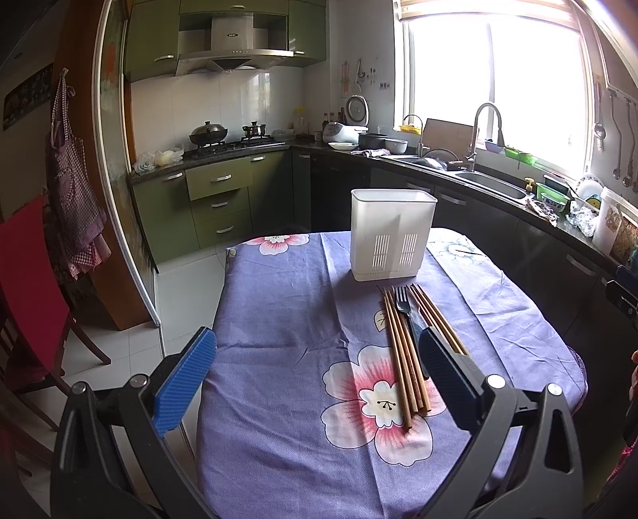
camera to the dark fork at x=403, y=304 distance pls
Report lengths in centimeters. 38.4 cm
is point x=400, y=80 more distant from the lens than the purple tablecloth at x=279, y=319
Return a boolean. true
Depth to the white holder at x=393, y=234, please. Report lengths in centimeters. 39.4 cm
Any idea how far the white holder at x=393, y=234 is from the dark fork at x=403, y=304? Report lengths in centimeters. 11.7 cm
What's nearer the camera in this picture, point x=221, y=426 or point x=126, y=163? point x=221, y=426
